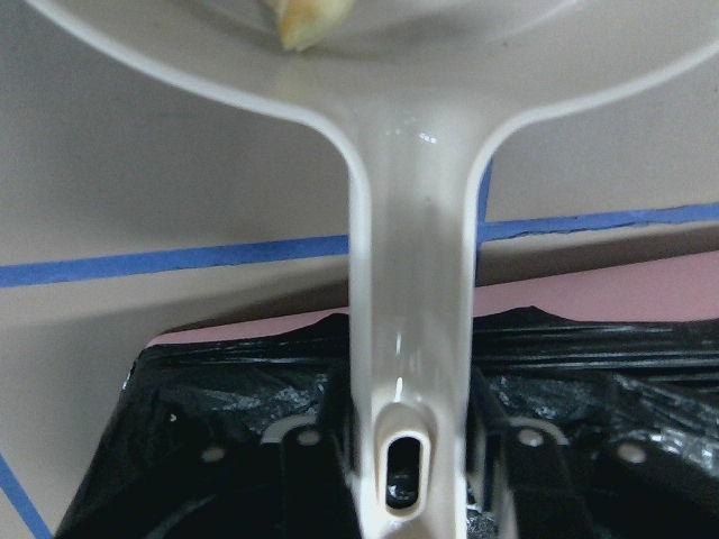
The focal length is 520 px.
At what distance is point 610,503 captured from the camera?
3.81 inches

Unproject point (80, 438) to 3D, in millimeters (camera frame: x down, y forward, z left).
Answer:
(75, 227, 124)

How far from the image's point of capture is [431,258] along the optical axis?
129 mm

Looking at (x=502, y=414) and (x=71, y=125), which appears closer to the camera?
(x=502, y=414)

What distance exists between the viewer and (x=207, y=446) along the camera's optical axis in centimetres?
10.4

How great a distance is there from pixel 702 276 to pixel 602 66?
0.124 m

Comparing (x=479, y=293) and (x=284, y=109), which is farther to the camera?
(x=479, y=293)

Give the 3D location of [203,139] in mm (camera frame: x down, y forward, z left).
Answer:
(-44, 177, 55)

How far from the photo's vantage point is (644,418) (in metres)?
0.147

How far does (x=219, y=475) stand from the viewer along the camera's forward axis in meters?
0.097

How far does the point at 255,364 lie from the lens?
0.176 m

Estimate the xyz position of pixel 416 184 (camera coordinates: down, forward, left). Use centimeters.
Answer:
(-2.0, 12.6, -1.3)

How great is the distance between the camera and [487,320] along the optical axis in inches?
7.35

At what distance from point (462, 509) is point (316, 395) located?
0.058m

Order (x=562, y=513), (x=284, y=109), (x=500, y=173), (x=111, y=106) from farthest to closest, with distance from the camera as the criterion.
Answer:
(x=500, y=173) > (x=111, y=106) > (x=284, y=109) > (x=562, y=513)

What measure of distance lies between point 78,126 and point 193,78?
75 millimetres

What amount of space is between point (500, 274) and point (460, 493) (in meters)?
0.112

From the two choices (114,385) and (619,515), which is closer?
(619,515)

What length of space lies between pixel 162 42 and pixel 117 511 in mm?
105

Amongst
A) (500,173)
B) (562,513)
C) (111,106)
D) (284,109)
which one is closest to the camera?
(562,513)

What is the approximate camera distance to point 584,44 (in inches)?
5.97

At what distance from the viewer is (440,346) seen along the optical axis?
130mm

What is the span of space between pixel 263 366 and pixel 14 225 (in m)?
0.100
